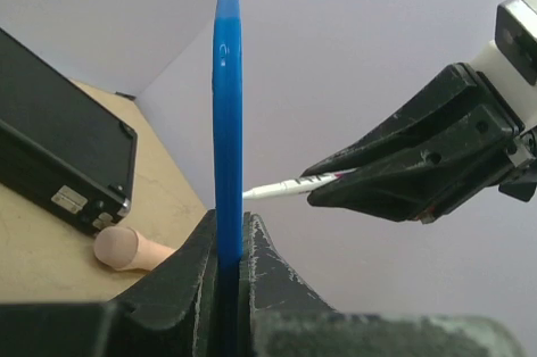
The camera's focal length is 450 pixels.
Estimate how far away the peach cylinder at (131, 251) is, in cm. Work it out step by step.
Physical size ≈ 4.6 cm
Opposite edges: (122, 270), (140, 233)
Apparent size = √((140 - 122)² + (270 - 233)²) = 41 px
Distance = focal length · physical size / apparent size = 450 · 4.6 / 41 = 50.5 cm
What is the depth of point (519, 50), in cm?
25.1
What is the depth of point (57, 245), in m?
0.47
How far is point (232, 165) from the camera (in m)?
0.10
